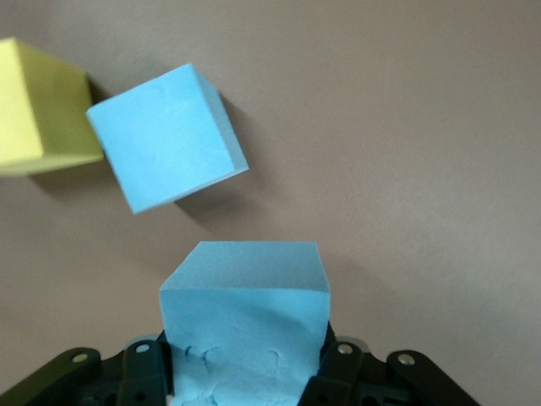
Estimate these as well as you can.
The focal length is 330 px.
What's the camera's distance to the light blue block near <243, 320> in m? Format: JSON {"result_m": 0.116}
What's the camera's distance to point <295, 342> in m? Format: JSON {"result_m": 0.118}
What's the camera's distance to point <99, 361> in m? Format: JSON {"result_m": 0.112}
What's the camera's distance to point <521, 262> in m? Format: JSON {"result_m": 0.227}
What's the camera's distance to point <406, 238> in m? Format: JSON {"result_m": 0.229}
